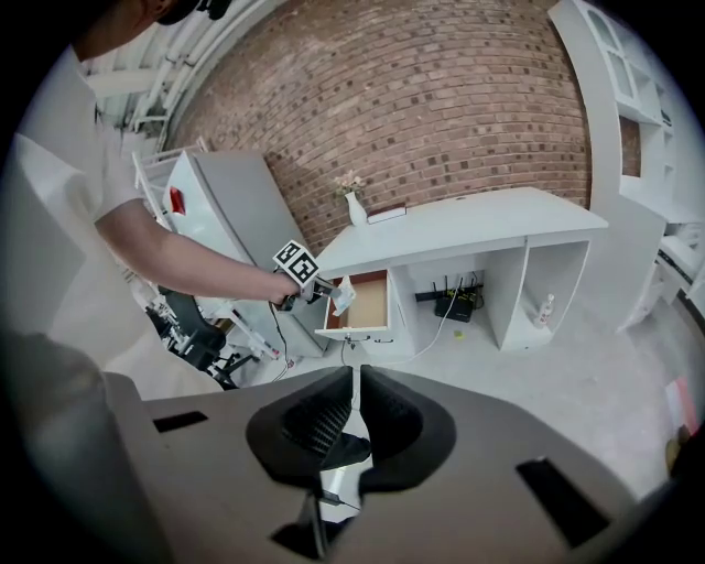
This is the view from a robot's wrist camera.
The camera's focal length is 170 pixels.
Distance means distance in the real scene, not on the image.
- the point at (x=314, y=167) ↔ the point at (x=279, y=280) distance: 1033 mm
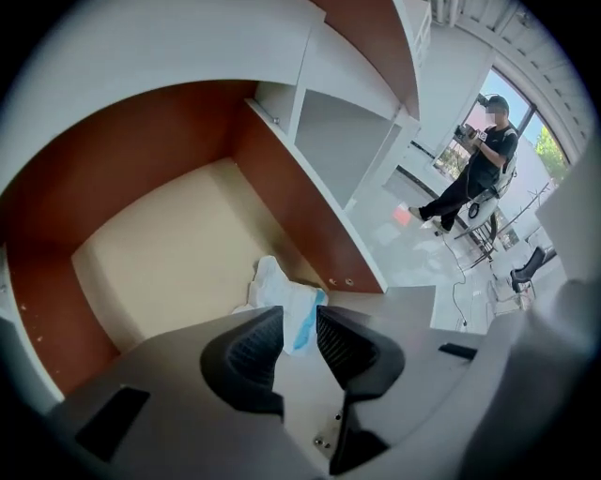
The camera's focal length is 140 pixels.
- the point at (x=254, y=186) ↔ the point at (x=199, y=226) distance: 99 mm
